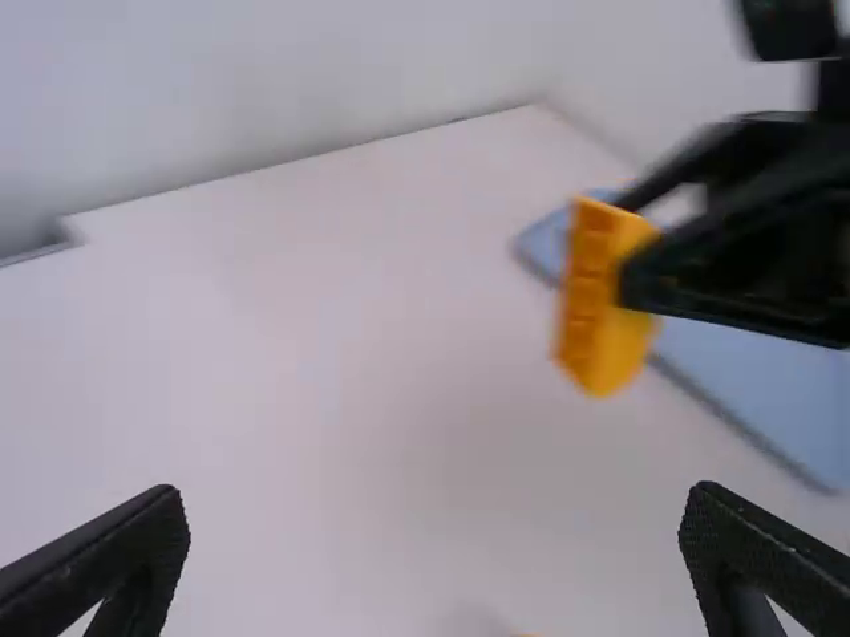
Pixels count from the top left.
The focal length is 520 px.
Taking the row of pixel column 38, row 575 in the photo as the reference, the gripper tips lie above it.
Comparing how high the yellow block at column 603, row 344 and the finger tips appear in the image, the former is higher.
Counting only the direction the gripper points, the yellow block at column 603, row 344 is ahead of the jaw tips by 0.082 m.
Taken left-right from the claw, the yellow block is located 0.055 m to the right.
